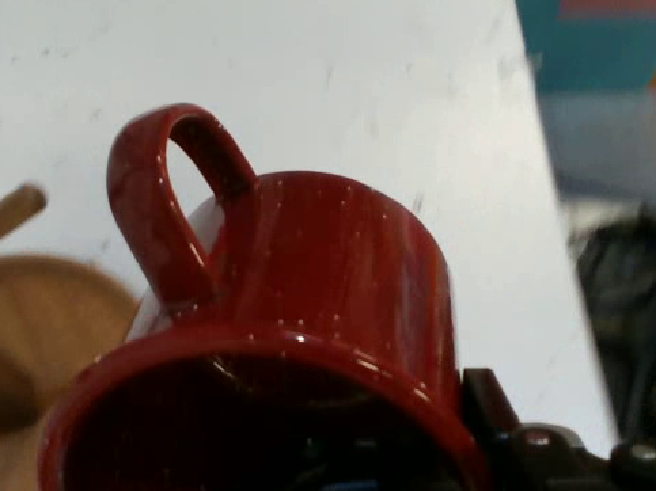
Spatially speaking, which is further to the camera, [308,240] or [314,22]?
[314,22]

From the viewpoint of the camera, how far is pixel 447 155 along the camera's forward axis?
1.433 ft

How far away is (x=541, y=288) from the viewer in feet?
1.309

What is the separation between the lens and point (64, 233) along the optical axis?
424 mm

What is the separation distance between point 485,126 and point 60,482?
0.341m

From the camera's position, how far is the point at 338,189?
0.616ft

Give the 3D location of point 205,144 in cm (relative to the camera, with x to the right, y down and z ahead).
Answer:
(-2.6, -2.1, 17.4)

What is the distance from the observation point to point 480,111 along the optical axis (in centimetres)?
44.9

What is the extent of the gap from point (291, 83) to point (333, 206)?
296mm

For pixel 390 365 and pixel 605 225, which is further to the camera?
pixel 605 225

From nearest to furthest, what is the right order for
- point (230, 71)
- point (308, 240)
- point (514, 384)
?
point (308, 240), point (514, 384), point (230, 71)

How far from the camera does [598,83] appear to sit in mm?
1157

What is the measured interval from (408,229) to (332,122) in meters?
0.270

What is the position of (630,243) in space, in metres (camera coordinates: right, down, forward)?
(0.323, -0.002, 0.891)

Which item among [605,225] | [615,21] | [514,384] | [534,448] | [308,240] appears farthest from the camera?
[615,21]

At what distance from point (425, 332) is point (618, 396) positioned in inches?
28.28

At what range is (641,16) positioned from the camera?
103.3 centimetres

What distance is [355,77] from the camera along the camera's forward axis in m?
0.463

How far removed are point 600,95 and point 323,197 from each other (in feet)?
3.593

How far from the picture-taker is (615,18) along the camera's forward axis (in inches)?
40.75

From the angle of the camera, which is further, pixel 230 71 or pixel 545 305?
pixel 230 71

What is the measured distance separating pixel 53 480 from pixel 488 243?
29.6cm

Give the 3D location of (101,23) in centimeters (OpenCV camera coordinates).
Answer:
(-13.3, -13.1, 48.8)
